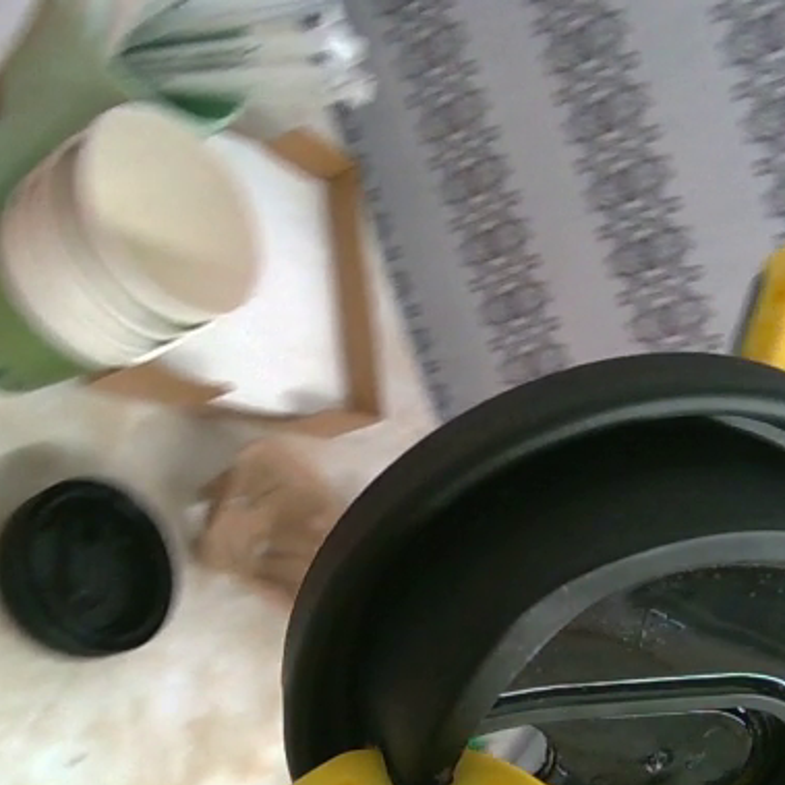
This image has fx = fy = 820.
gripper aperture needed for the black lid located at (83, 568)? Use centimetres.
8.6 cm
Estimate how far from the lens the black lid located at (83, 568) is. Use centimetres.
41.0 cm
